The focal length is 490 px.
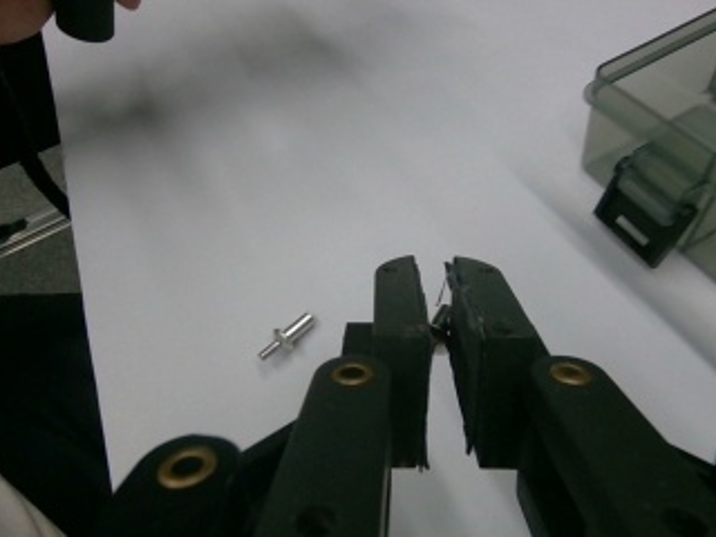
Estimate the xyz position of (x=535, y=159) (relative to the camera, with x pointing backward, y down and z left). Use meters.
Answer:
(-0.186, -0.043, -0.070)

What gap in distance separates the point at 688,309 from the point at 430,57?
16.7 centimetres

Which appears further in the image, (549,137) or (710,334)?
(549,137)

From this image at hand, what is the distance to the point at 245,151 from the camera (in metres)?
0.228

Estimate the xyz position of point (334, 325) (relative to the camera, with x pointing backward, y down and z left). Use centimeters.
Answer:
(-16.4, 1.9, 0.7)

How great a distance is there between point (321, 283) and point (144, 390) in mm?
69

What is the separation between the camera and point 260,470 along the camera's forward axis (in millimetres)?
66

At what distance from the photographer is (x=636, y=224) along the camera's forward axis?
14.5 cm

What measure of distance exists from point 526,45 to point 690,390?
174 millimetres

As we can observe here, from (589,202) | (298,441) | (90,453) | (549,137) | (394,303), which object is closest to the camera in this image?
(298,441)

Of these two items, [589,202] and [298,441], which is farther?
[589,202]

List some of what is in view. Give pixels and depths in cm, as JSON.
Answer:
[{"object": "small silver pin", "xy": [287, 334], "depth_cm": 15.9}]

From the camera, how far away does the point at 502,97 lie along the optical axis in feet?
0.693

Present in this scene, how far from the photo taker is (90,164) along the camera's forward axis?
247 mm

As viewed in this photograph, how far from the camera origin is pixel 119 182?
0.234 metres

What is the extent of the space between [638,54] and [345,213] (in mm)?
114

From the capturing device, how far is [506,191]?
0.180 m

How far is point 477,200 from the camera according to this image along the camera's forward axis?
18.1cm
